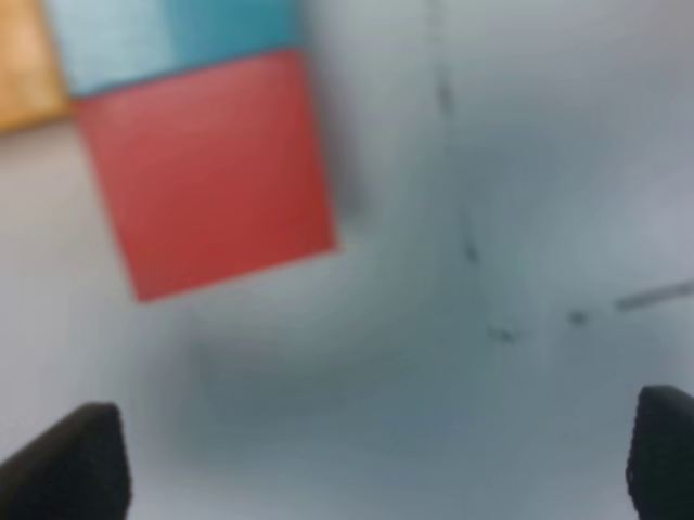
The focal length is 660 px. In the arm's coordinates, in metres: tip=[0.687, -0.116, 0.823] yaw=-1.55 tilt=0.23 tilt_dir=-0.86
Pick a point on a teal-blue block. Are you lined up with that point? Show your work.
Teal-blue block: pixel (116, 43)
Spot straight below the gripper: (322, 340)
Gap right in the picture ≈ -0.041 m
Gap up in the picture ≈ 0.067 m
Picture right, in the arm's axes = (cos(yaw), sin(yaw)) = (cos(-1.55), sin(-1.55)) = (0.021, -1.000)
Picture up, in the arm's axes = (-sin(yaw), cos(yaw)) = (1.000, 0.021)
Move = gap right × picture right + gap up × picture up = -0.041 × (0.021, -1.000) + 0.067 × (1.000, 0.021) = (0.066, 0.042) m
Goal = tip + move = (0.687, -0.116) + (0.066, 0.042) = (0.753, -0.074) m
Length of the move = √(0.066² + 0.042²) = 0.078 m
Lined up (within 0.02 m)? 0.078 ≥ 0.02, so no
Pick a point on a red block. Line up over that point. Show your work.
Red block: pixel (206, 154)
Spot straight below the gripper: (322, 340)
Gap right in the picture ≈ -0.026 m
Gap up in the picture ≈ 0.047 m
Picture right, in the arm's axes = (cos(yaw), sin(yaw)) = (cos(-1.55), sin(-1.55)) = (0.021, -1.000)
Picture up, in the arm's axes = (-sin(yaw), cos(yaw)) = (1.000, 0.021)
Move = gap right × picture right + gap up × picture up = -0.026 × (0.021, -1.000) + 0.047 × (1.000, 0.021) = (0.046, 0.027) m
Goal = tip + move = (0.687, -0.116) + (0.046, 0.027) = (0.733, -0.089) m
Length of the move = √(0.046² + 0.027²) = 0.053 m
Lined up before the move (within 0.02 m)? 0.053 ≥ 0.02, so no
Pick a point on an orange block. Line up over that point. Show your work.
Orange block: pixel (33, 92)
Spot straight below the gripper: (322, 340)
Gap right in the picture ≈ -0.056 m
Gap up in the picture ≈ 0.058 m
Picture right, in the arm's axes = (cos(yaw), sin(yaw)) = (cos(-1.55), sin(-1.55)) = (0.021, -1.000)
Picture up, in the arm's axes = (-sin(yaw), cos(yaw)) = (1.000, 0.021)
Move = gap right × picture right + gap up × picture up = -0.056 × (0.021, -1.000) + 0.058 × (1.000, 0.021) = (0.057, 0.057) m
Goal = tip + move = (0.687, -0.116) + (0.057, 0.057) = (0.744, -0.059) m
Length of the move = √(0.057² + 0.057²) = 0.081 m
Lined up before the move (within 0.02 m)? 0.081 ≥ 0.02, so no
